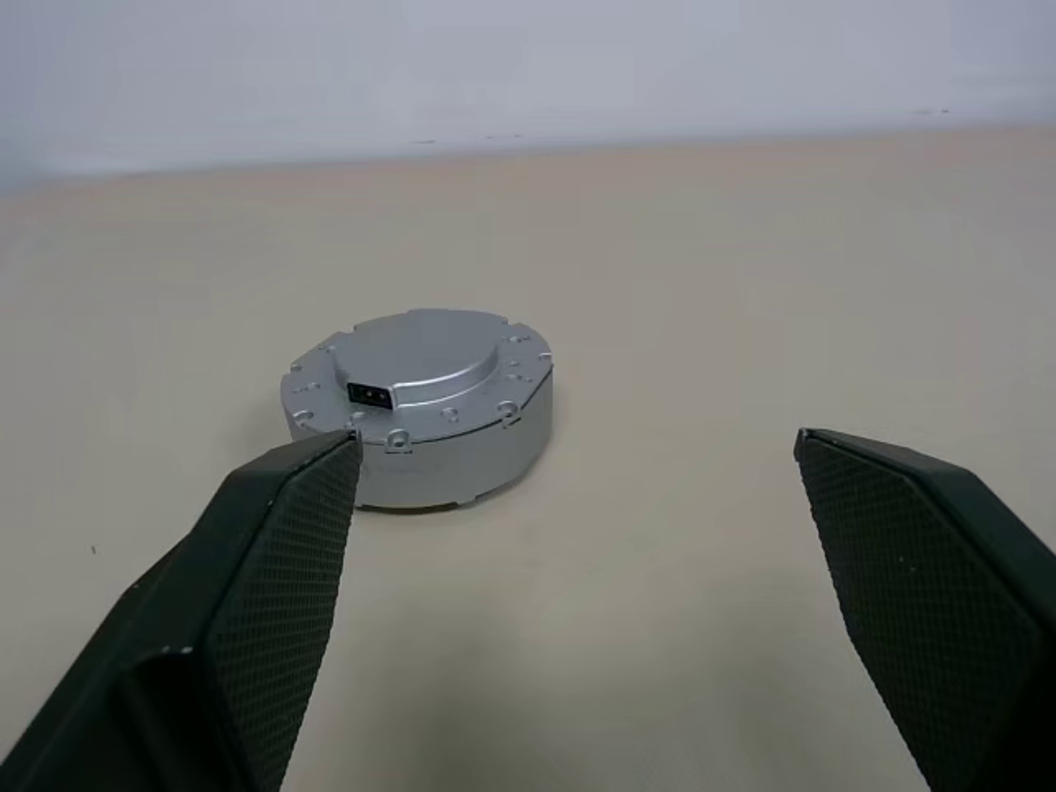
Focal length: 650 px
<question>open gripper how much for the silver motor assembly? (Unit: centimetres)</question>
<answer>Around 8.6cm, I'd say.</answer>
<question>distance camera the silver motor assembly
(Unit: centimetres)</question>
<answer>Maybe 20.0cm.</answer>
